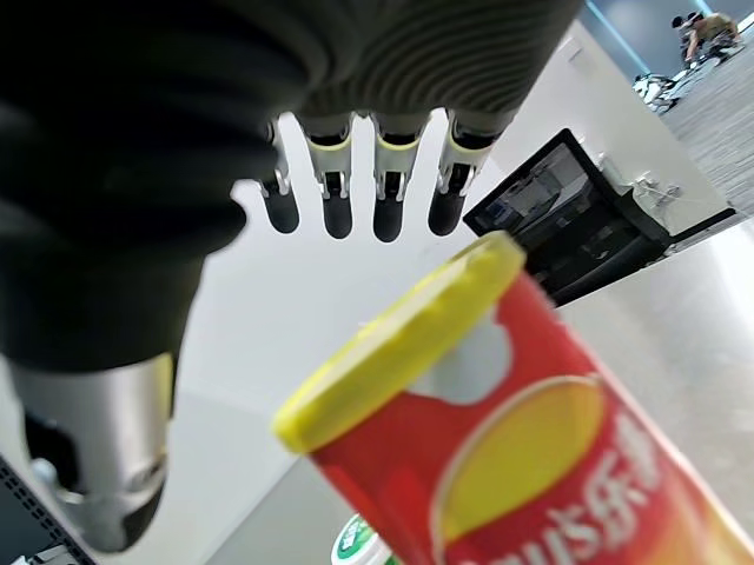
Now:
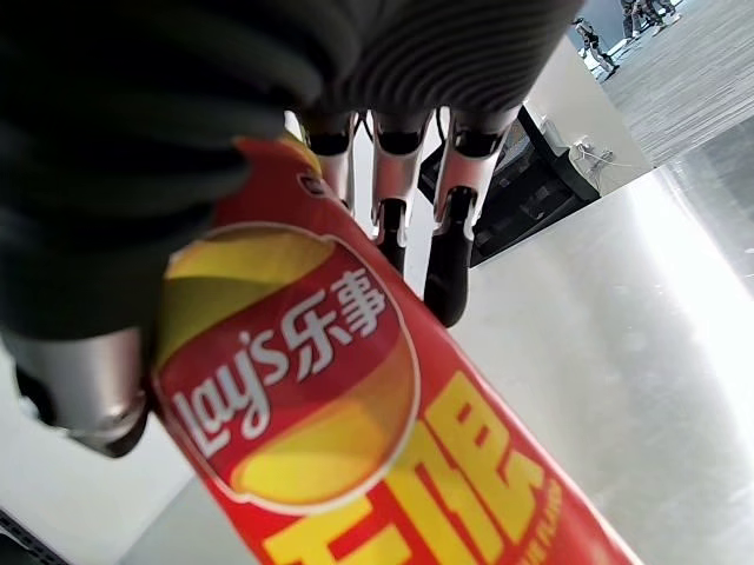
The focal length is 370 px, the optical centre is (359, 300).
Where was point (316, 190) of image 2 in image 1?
moved
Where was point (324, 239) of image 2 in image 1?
moved
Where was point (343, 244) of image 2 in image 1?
moved
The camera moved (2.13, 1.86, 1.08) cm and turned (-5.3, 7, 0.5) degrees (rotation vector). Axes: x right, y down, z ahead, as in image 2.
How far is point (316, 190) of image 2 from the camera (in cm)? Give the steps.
Match in image 1: it moved, so can't triangulate
Depth ~ 8.6 cm
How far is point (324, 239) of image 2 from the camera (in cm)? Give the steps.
Match in image 1: it moved, so can't triangulate
Depth ~ 7.8 cm
